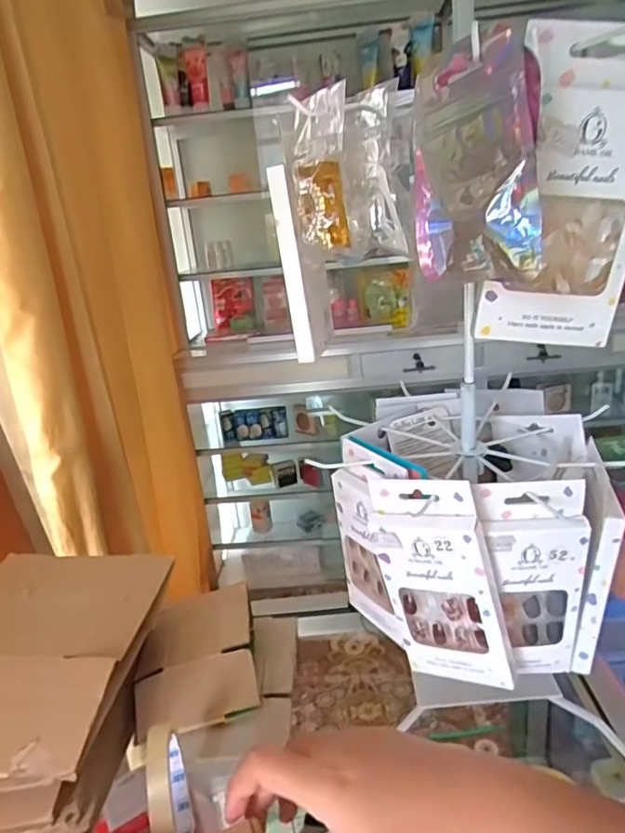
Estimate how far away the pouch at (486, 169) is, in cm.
24.3
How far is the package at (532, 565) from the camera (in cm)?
36.0
